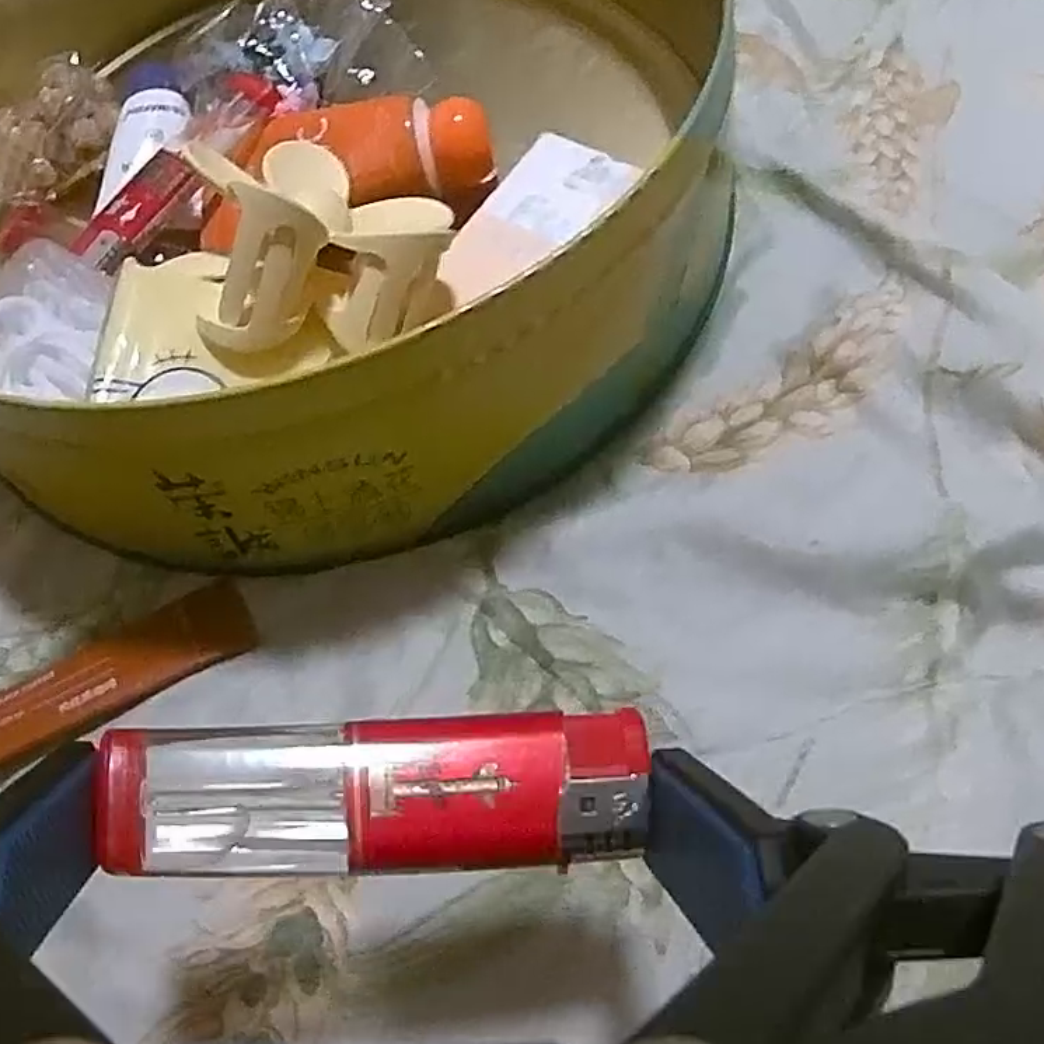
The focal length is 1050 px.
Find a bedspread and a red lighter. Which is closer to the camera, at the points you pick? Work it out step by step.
Bedspread: at (1040, 484), depth ~ 22.0 cm
Red lighter: at (471, 786), depth ~ 12.7 cm
Compare the depths: 12.7 < 22.0
Closer: red lighter
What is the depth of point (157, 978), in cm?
22.1
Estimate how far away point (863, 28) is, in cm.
31.1
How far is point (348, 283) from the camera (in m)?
0.239
